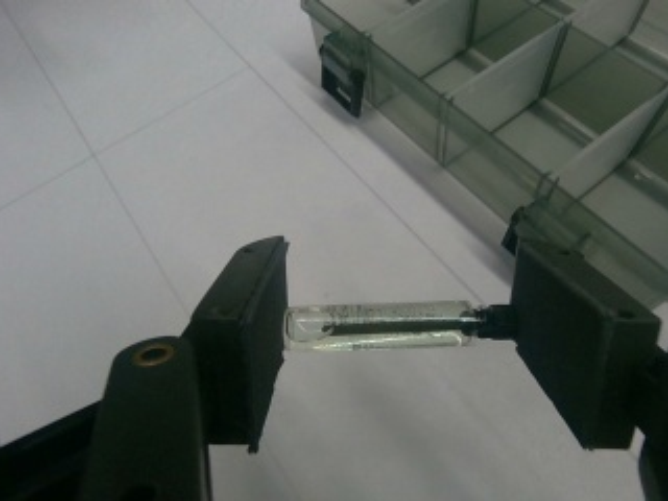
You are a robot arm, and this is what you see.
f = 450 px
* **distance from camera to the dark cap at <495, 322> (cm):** 9
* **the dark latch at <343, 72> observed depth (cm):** 20
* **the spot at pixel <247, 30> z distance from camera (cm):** 26
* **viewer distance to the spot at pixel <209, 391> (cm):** 7
